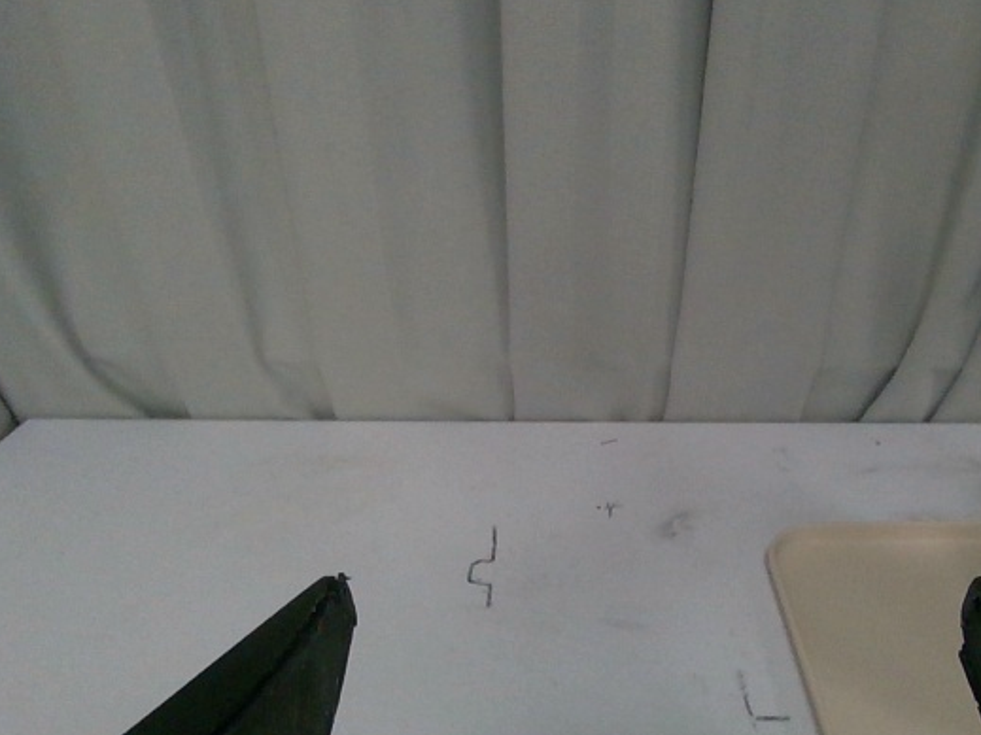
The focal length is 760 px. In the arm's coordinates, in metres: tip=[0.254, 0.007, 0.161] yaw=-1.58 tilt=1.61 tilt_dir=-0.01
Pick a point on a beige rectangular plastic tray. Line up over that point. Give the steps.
Beige rectangular plastic tray: pixel (870, 594)
Spot straight below the gripper: below the image
Gap right in the image ≈ 0.173 m
Gap up in the image ≈ 0.265 m
Image right, in the arm's axes = (cos(yaw), sin(yaw)) = (cos(-1.58), sin(-1.58)) = (-0.009, -1.000)
Image up, in the arm's axes = (-sin(yaw), cos(yaw)) = (1.000, -0.009)
Move = gap right × image right + gap up × image up = 0.173 × (-0.009, -1.000) + 0.265 × (1.000, -0.009) = (0.263, -0.175) m
New position = tip + move = (0.254, 0.007) + (0.263, -0.175) = (0.517, -0.168) m
Distance to move = √(0.263² + (-0.175)²) = 0.316 m
Lined up already (within 0.02 m)? 0.316 ≥ 0.02, so no
